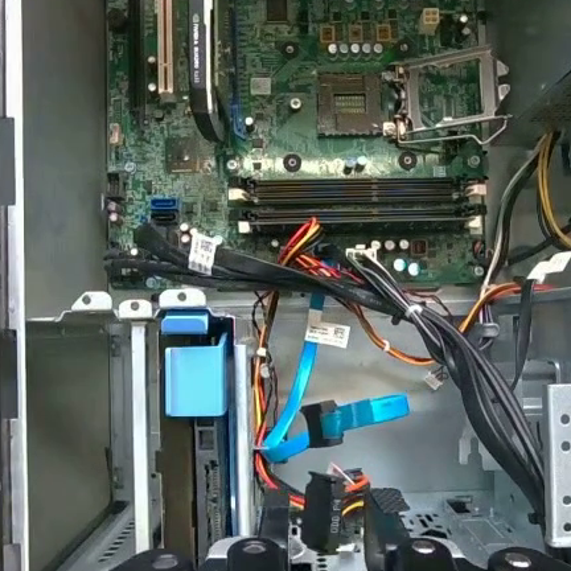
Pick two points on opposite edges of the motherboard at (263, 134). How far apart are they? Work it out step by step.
True size ≈ 23.6 cm
Edges: (108, 132), (482, 137)
Apparent size = √((482 - 108)² + (137 - 132)²) = 374 px
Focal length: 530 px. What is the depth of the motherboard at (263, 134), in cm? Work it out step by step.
Depth = focal length × true size / apparent size = 530 × 23.6 / 374 = 33.4 cm
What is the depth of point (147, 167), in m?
0.34
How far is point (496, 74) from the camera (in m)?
0.32
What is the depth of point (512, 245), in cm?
34.7
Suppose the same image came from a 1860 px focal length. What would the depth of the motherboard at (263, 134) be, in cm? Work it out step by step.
Depth = focal length × true size / apparent size = 1860 × 23.6 / 374 = 117.4 cm
